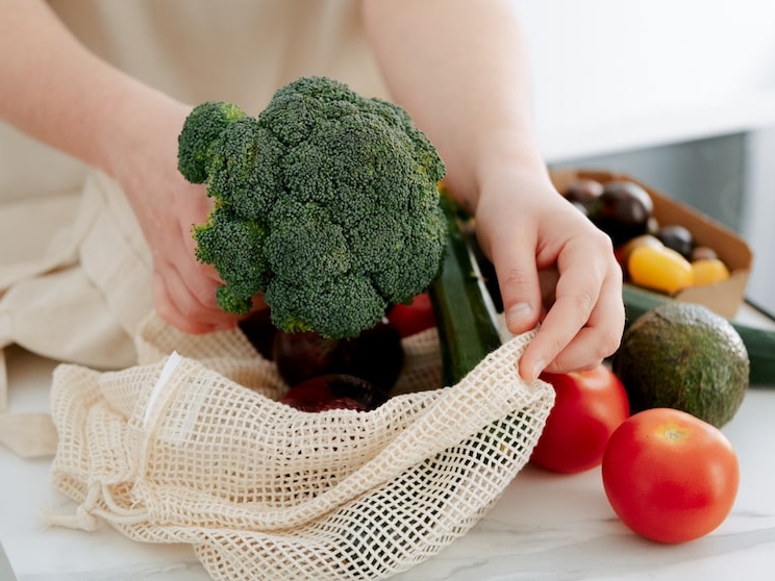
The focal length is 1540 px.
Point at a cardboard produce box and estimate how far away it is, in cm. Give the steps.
Location: (701, 233)
Endpoints: (551, 171), (747, 285)
Size in the image = sqrt((747 - 551)**2 + (285 - 171)**2) = 227 px
True size ~ 15.8 cm
Distance from the camera = focal length * true size / size in the image = 1540 * 15.8 / 227 = 107.2 cm
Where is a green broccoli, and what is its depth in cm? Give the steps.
Location: (316, 206)
Endpoints: (189, 117), (428, 283)
Size in the image = sqrt((428 - 189)**2 + (283 - 117)**2) = 291 px
True size ~ 15.5 cm
Distance from the camera = focal length * true size / size in the image = 1540 * 15.5 / 291 = 82.0 cm
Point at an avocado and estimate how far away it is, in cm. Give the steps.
Location: (683, 362)
Endpoints: (622, 342), (747, 384)
Size in the image = sqrt((747 - 622)**2 + (384 - 342)**2) = 132 px
True size ~ 7.6 cm
Distance from the camera = focal length * true size / size in the image = 1540 * 7.6 / 132 = 88.7 cm
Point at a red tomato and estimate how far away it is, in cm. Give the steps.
Location: (670, 475)
Endpoints: (613, 433), (726, 516)
Size in the image = sqrt((726 - 613)**2 + (516 - 433)**2) = 140 px
True size ~ 7.4 cm
Distance from the camera = focal length * true size / size in the image = 1540 * 7.4 / 140 = 81.4 cm
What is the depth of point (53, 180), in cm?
118.4
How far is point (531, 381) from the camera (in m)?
0.822
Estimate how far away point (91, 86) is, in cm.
95.1
